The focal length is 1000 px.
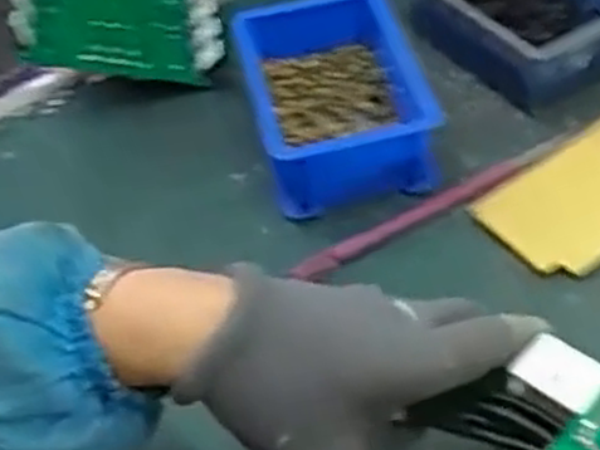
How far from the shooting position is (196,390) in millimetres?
376

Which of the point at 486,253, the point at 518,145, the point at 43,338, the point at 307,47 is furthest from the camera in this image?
the point at 307,47

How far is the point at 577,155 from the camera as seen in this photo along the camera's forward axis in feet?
1.936

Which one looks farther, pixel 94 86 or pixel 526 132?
pixel 94 86

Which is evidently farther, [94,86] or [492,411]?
[94,86]

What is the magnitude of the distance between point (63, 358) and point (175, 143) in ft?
1.117

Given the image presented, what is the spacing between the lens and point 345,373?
15.05 inches

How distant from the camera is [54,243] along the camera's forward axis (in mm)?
401

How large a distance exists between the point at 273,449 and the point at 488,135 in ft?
1.012

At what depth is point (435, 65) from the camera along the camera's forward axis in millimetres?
679

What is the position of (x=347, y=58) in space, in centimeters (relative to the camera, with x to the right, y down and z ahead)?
(3.2, -11.2, 67.0)

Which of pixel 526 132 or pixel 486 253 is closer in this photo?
pixel 486 253

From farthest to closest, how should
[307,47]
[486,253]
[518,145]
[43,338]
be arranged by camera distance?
[307,47]
[518,145]
[486,253]
[43,338]

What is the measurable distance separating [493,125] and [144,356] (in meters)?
0.331

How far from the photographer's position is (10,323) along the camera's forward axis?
368 mm

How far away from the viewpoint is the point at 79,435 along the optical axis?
1.256ft

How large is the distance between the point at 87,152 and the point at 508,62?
292 mm

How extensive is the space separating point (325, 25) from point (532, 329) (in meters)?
0.310

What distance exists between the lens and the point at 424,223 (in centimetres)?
57.3

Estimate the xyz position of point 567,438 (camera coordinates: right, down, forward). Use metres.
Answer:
(0.101, 0.081, 0.375)

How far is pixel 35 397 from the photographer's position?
1.196 feet

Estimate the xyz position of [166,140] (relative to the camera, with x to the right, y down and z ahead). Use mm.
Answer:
(-91, -59, 699)

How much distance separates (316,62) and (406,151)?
0.130 meters
